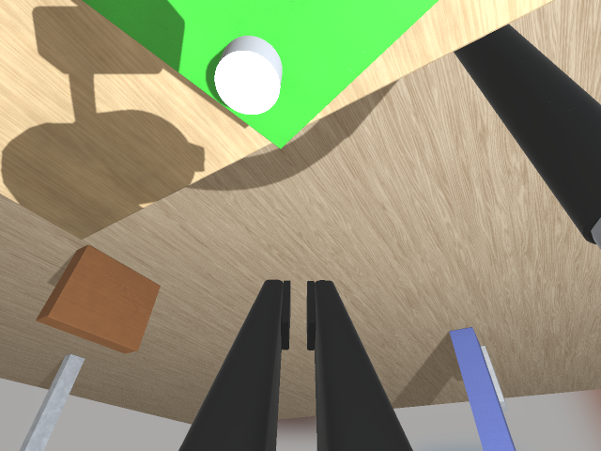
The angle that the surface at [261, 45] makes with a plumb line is 0 degrees.
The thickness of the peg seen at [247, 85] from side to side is 0.03 m.
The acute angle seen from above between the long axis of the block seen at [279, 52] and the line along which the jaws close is 42 degrees.
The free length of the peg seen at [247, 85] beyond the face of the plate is 0.02 m.
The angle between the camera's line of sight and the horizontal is 41 degrees.
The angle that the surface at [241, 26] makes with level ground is 0 degrees.
